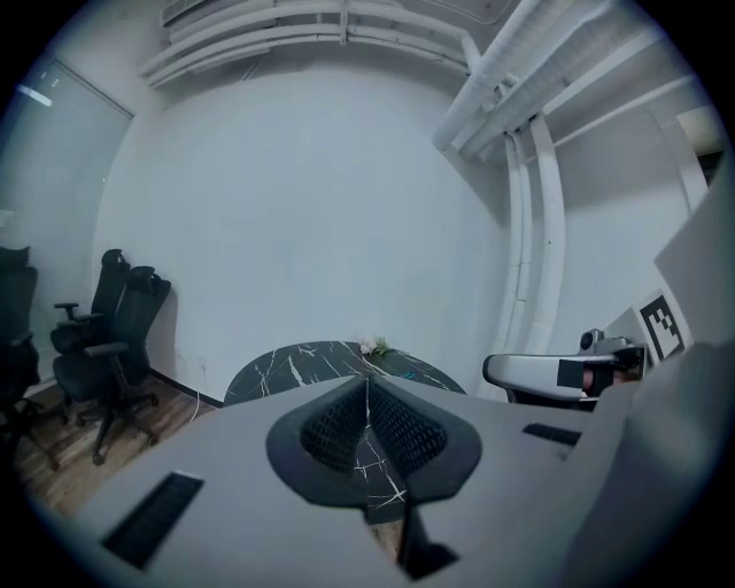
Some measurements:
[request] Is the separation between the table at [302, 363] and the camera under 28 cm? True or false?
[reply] False.
